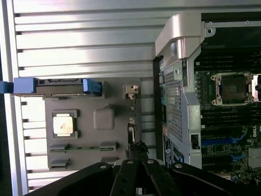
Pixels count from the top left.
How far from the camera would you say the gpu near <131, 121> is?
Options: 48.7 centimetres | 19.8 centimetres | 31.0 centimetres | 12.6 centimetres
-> 31.0 centimetres
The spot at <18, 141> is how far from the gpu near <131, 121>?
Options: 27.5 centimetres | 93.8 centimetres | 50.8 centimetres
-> 27.5 centimetres
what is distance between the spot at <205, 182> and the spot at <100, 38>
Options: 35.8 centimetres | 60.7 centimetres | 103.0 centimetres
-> 35.8 centimetres
